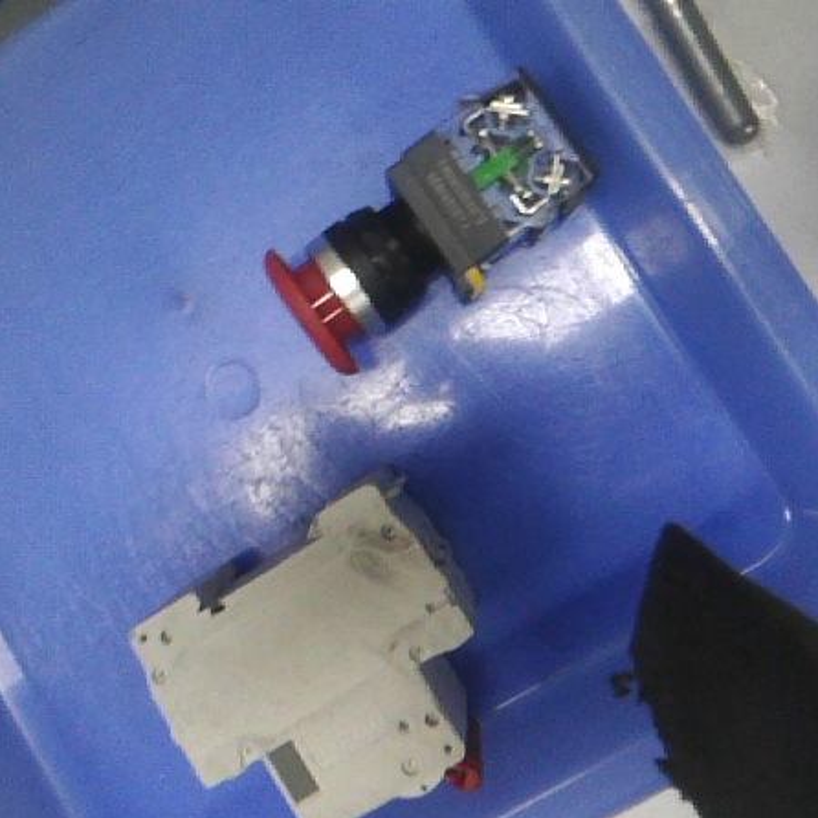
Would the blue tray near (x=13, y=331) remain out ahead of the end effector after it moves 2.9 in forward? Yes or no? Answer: yes
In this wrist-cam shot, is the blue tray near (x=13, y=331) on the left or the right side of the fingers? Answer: left
